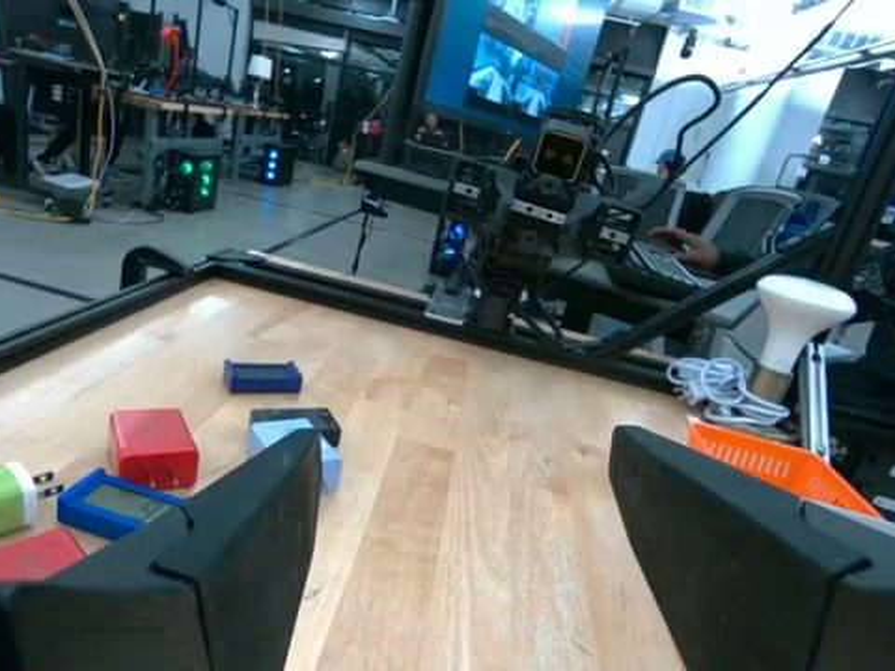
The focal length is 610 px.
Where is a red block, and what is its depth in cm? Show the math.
Position in the image: (151, 446)
Opposite edges: (110, 449), (196, 449)
Size in pixels = 196 - 110 = 86 px
Real size ~ 5.1 cm
Depth = focal length * real size / size in pixels = 610 * 5.1 / 86 = 36.2 cm
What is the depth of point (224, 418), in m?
0.466
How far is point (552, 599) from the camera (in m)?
0.355
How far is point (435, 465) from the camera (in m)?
0.470
